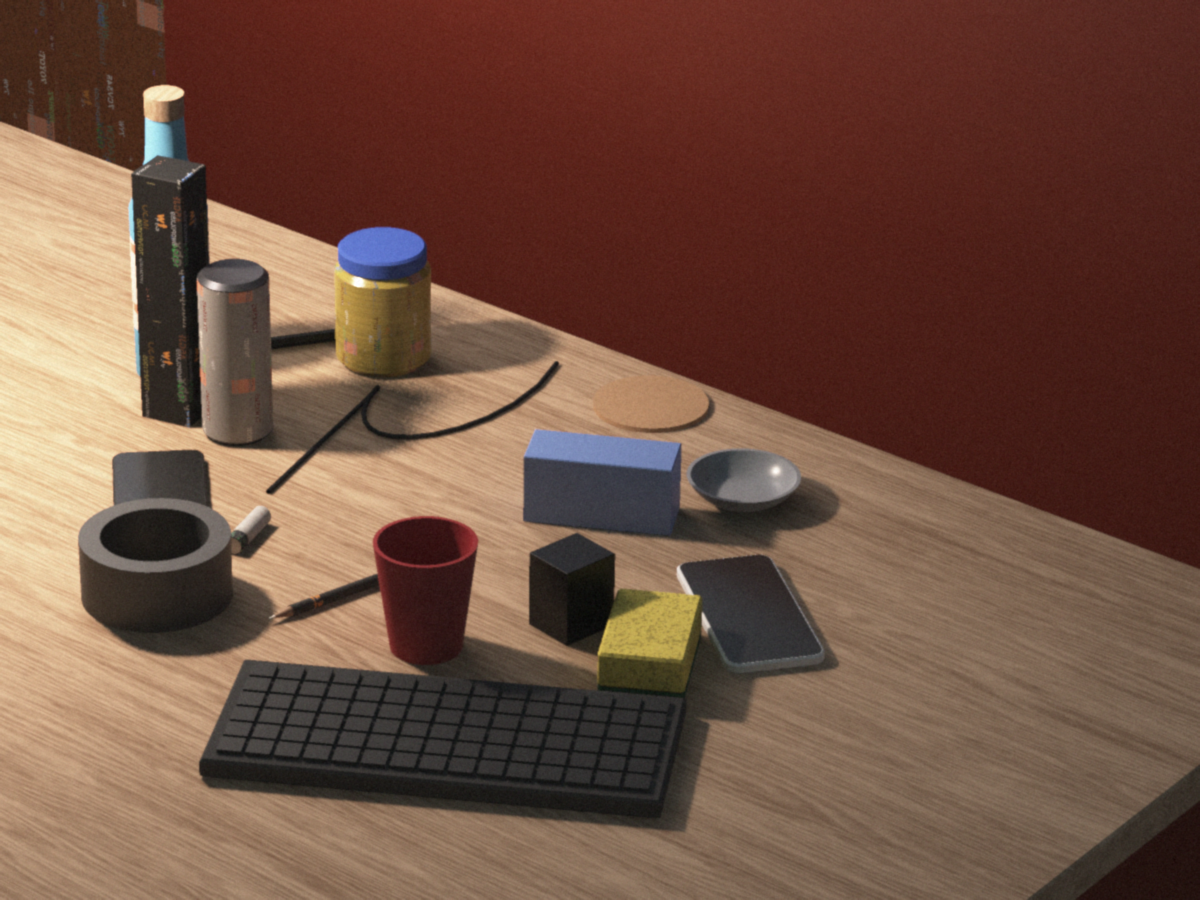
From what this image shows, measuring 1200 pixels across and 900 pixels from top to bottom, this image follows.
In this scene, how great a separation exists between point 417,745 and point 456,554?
0.598 feet

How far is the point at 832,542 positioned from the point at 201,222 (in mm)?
528

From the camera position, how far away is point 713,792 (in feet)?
8.40

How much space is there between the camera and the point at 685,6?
329.4cm

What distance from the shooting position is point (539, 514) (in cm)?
287.0

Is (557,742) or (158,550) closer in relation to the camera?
(557,742)

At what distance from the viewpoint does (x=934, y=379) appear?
128.62 inches

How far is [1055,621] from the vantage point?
9.053 ft

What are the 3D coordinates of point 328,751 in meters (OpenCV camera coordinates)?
(-0.176, 0.195, 2.565)

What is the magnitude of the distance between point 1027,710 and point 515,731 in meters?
0.35

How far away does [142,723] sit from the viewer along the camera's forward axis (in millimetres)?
2624

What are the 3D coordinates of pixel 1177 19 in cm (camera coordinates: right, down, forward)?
(43.5, -32.4, 298.5)

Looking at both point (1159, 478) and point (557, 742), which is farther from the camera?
point (1159, 478)

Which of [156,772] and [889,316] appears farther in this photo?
[889,316]

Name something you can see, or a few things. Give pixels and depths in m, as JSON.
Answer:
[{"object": "cup", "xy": [425, 586], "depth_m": 2.656}, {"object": "can", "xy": [235, 351], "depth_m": 2.931}]

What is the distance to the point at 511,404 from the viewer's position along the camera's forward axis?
3.03m

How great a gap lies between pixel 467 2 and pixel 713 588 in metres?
0.86

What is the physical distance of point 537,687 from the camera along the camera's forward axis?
8.658 feet
